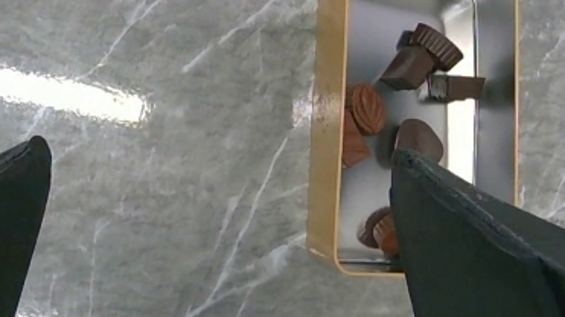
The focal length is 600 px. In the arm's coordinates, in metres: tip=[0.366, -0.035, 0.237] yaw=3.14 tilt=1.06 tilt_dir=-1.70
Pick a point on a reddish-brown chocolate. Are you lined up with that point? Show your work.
Reddish-brown chocolate: pixel (367, 107)
Where the gripper would land if it went straight down: (152, 176)
Gap right in the image ≈ 0.132 m
Gap up in the image ≈ 0.044 m
Image right, in the arm's axes = (cos(yaw), sin(yaw)) = (cos(3.14), sin(3.14)) = (-1.000, 0.002)
Image up, in the arm's axes = (-sin(yaw), cos(yaw)) = (-0.002, -1.000)
Move = gap right * image right + gap up * image up = 0.132 * (-1.000, 0.002) + 0.044 * (-0.002, -1.000) = (-0.132, -0.044) m
Target = tip + move = (0.366, -0.035) + (-0.132, -0.044) = (0.234, -0.079) m
Length of the move = sqrt((-0.132)^2 + (-0.044)^2) = 0.139 m
Lined up (within 0.02 m)? 0.139 >= 0.02, so no
